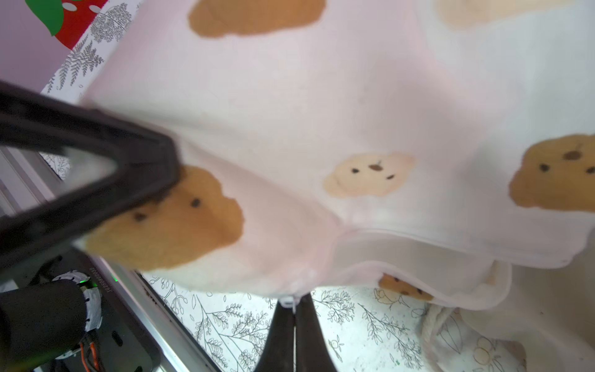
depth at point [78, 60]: 11.0 inches.
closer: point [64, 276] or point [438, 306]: Point [438, 306].
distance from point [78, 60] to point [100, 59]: 1.5 inches.
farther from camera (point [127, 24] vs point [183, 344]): Point [127, 24].
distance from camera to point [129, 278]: 8.6 inches.
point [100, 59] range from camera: 10.7 inches.
